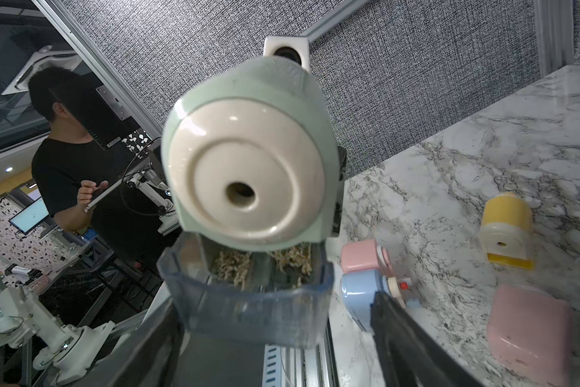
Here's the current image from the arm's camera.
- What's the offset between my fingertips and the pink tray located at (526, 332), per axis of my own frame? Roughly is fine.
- right by 24 centimeters / down by 14 centimeters / forward by 8 centimeters
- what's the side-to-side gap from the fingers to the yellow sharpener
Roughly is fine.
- right by 29 centimeters
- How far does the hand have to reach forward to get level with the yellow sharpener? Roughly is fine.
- approximately 17 centimeters
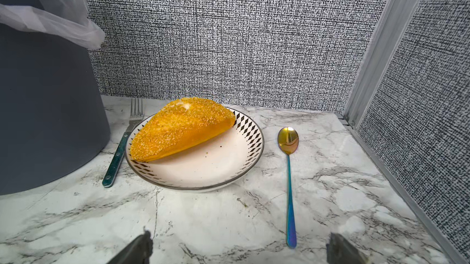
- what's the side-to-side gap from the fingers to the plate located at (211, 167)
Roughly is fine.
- left by 5 centimeters
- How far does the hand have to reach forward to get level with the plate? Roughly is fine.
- approximately 18 centimeters
